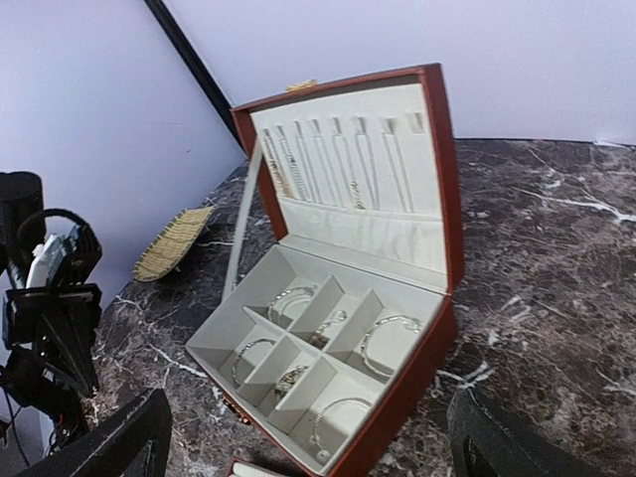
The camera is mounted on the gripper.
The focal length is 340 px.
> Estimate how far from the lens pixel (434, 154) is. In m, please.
0.204 m.
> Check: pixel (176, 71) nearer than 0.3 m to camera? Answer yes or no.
No.
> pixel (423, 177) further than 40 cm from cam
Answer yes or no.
No.
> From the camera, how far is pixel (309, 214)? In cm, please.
36.4 cm.
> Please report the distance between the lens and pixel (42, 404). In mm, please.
416 mm.
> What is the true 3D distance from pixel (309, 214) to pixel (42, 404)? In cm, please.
56.1 cm.
